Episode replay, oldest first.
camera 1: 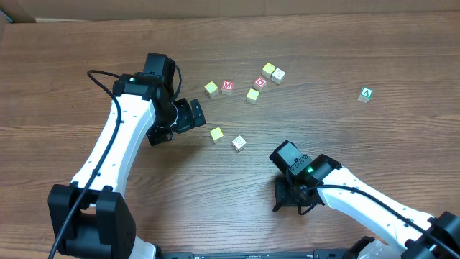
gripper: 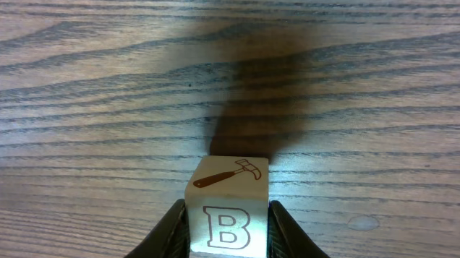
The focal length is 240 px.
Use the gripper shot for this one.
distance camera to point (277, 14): 9 cm.
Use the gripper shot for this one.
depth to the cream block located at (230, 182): 9 cm.
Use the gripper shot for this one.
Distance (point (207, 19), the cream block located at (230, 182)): 6 cm.
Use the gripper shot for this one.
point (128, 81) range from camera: 11 cm.
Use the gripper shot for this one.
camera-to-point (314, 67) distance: 9 cm.
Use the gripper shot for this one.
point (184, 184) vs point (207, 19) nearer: Point (207, 19).
